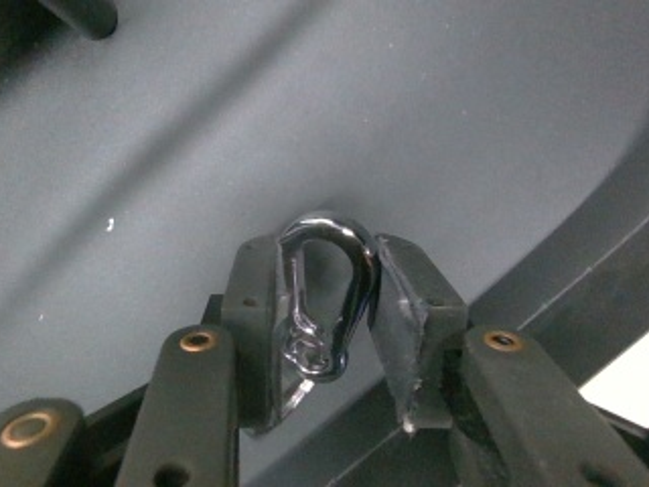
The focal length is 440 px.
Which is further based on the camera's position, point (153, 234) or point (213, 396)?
point (153, 234)

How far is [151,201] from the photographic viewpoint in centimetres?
11.5

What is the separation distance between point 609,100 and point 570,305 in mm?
58

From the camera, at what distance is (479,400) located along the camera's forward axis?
0.066 metres

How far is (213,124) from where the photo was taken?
0.374ft

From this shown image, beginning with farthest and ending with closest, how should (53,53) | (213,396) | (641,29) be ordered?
(641,29) → (53,53) → (213,396)

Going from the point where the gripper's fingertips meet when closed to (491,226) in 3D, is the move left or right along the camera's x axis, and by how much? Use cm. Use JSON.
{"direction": "right", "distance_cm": 4.8}

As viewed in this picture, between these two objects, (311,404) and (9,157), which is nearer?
(9,157)

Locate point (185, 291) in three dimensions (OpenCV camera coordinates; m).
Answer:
(-0.039, 0.013, 0.120)

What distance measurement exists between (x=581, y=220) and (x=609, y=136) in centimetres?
2.4

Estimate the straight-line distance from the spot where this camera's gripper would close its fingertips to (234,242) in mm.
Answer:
26

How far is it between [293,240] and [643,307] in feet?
0.288

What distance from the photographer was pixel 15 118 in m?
0.107

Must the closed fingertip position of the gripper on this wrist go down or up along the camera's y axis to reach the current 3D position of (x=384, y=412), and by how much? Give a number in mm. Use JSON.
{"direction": "down", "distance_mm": 43}

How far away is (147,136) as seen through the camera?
112 mm

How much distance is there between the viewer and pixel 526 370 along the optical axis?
0.068 m

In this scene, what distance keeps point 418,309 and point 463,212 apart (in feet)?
0.187

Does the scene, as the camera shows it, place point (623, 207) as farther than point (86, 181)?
Yes

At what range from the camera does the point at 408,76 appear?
0.391 ft

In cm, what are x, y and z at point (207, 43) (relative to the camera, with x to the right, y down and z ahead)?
(-3.0, -5.2, 11.1)

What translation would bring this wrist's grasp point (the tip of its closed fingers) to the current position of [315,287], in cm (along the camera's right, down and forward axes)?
(-0.1, 0.3, -0.5)

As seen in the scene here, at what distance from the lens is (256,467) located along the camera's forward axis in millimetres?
131

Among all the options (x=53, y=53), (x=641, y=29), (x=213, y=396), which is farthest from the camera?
(x=641, y=29)

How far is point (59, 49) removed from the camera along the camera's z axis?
0.106 metres

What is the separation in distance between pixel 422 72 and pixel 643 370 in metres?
0.113

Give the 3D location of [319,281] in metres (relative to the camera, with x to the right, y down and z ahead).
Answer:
(-0.002, 0.009, 0.109)

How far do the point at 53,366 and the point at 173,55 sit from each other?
9.2 cm
